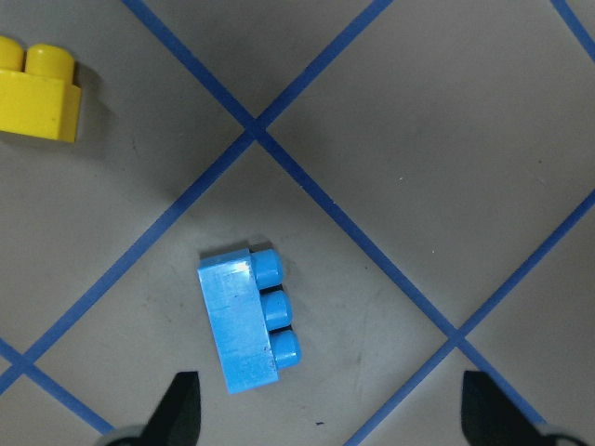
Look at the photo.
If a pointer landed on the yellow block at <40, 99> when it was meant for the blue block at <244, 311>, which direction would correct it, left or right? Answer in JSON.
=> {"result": "right"}
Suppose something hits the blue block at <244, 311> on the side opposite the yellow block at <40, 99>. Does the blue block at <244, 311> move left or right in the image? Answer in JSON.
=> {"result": "left"}
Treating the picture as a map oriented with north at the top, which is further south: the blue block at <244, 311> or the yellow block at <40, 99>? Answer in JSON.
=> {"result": "the blue block"}
